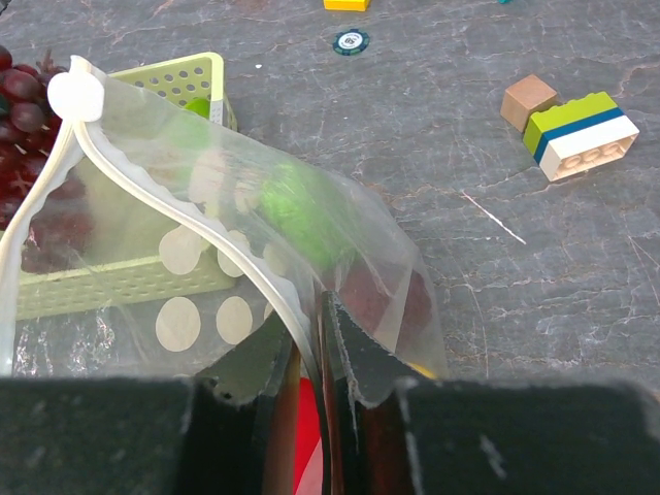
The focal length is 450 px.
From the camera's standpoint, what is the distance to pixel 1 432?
3.1cm

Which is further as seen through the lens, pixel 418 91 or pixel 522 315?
pixel 418 91

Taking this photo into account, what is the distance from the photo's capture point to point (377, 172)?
0.408 metres

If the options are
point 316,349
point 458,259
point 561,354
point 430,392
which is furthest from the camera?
point 458,259

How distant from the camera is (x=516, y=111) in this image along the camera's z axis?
1.290 ft

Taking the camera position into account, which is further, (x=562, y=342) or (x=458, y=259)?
(x=458, y=259)

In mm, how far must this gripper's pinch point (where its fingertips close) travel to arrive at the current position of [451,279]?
224

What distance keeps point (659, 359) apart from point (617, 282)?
0.058 meters

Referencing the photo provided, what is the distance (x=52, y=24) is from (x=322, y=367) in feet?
2.405

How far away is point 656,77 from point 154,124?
444 mm

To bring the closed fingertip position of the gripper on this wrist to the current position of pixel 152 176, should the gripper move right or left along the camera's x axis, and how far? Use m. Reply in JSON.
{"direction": "left", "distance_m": 0.048}

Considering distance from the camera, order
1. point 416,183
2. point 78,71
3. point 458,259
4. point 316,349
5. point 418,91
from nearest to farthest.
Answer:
point 316,349 < point 78,71 < point 458,259 < point 416,183 < point 418,91

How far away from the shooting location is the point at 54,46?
59.4 cm

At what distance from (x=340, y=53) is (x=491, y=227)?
26.0 cm

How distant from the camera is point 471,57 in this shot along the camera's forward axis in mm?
455

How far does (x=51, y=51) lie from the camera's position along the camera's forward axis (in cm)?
58.9

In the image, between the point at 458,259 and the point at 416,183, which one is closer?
the point at 458,259

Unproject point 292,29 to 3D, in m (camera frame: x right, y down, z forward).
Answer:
(-0.044, -0.256, 0.522)

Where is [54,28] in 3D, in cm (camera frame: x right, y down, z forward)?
(-39.2, -31.1, 61.6)

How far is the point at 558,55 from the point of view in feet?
1.432

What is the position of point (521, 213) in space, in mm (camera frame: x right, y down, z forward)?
(155, -27, 366)

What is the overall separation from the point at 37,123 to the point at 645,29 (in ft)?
1.756

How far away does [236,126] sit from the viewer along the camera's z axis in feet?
1.517

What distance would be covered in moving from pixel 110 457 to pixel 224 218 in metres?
0.107

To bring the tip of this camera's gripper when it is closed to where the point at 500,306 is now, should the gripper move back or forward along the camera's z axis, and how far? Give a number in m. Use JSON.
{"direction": "forward", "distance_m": 0.185}

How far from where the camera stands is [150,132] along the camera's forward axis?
15.9 cm

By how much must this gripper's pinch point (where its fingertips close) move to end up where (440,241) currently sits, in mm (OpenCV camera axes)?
(97, -22, 217)
